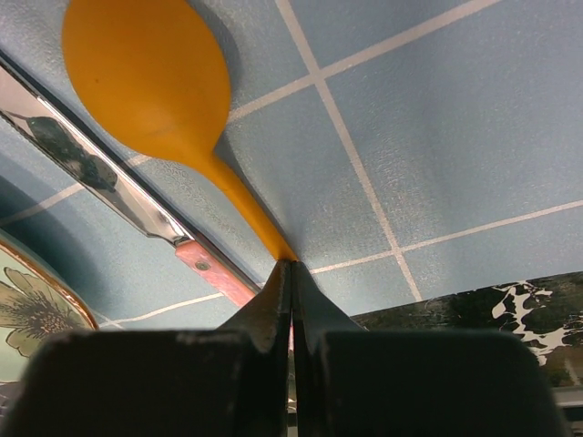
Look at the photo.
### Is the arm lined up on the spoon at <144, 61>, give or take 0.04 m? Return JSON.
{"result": false}

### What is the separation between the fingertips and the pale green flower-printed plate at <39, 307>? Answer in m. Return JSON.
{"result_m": 0.13}

